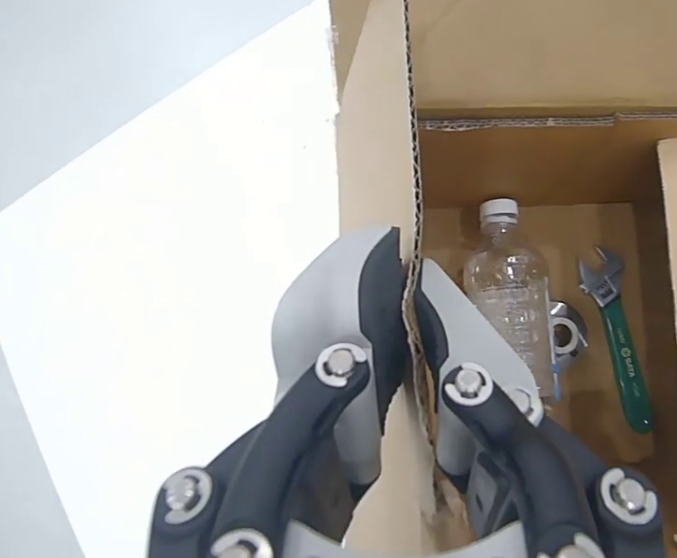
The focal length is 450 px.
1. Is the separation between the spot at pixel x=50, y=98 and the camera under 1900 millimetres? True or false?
True
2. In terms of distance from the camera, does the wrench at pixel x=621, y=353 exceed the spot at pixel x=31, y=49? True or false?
False
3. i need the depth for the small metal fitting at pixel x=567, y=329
~326 millimetres
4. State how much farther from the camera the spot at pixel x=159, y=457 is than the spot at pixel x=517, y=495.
~396 millimetres
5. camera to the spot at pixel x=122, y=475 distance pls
~473 millimetres
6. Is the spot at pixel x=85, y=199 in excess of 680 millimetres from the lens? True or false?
False
